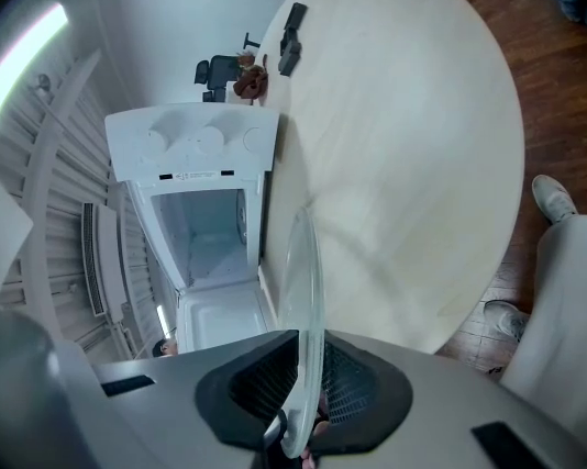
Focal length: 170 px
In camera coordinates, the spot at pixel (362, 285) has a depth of 12.8 cm.
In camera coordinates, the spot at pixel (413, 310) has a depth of 8.4 cm.
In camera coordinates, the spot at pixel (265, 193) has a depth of 35.7 cm.
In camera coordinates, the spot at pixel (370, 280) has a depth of 11.9 cm.
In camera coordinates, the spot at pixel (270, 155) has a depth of 25.4 cm.
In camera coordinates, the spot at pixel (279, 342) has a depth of 8.3 cm.
